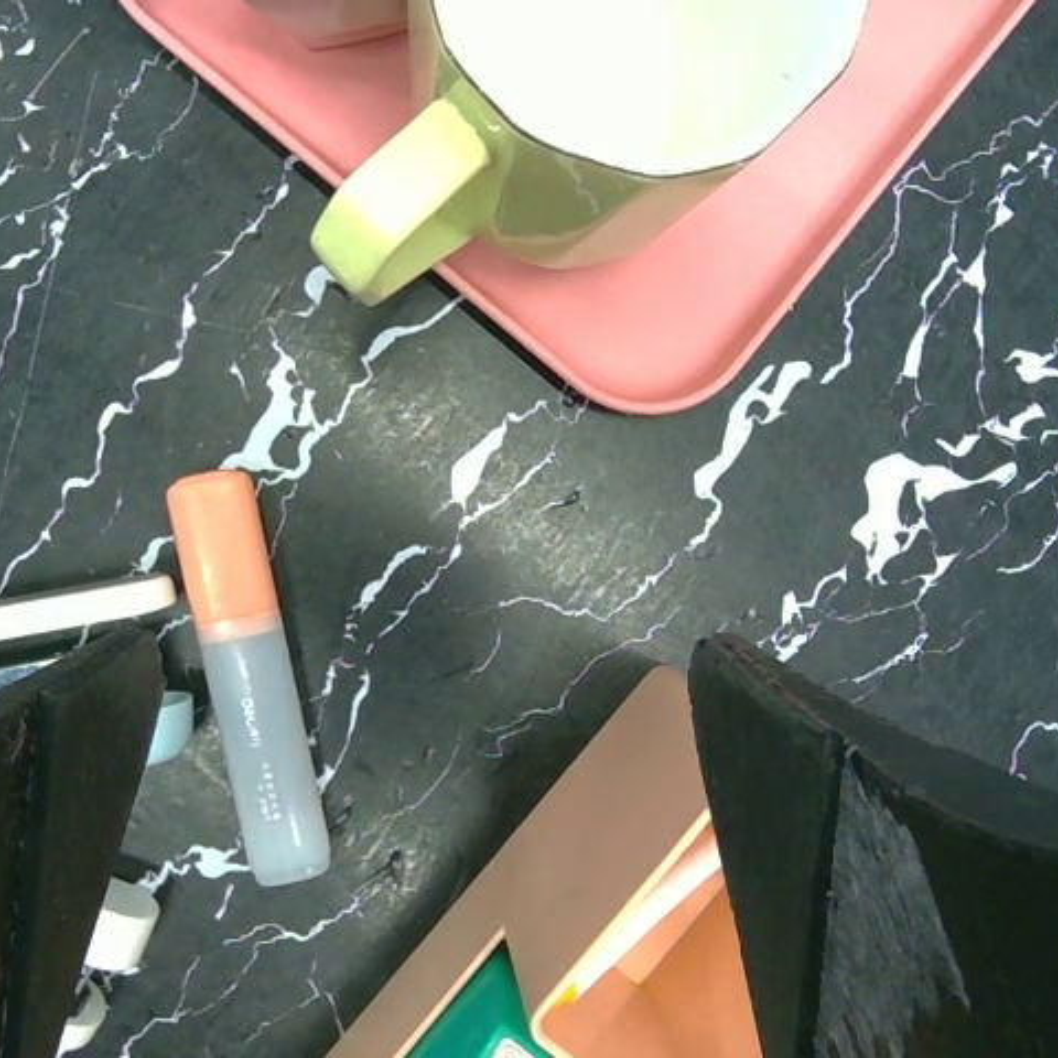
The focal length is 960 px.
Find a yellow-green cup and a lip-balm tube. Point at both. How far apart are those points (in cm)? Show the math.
Yellow-green cup: pixel (600, 104), depth ~ 16.7 cm
Lip-balm tube: pixel (210, 497), depth ~ 25.9 cm
Offset across the image ~ 11.3 cm
Depth offset = 25.9 - 16.7 = 9.2 cm
Straight-line distance = sqrt(offset across the image**2 + depth offset**2) = sqrt(11.3**2 + 9.2**2) = 14.6 cm
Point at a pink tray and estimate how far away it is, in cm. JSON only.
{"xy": [644, 325], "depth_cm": 28.0}
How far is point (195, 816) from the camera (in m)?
0.28
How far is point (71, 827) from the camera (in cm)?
11.6
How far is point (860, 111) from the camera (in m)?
0.28
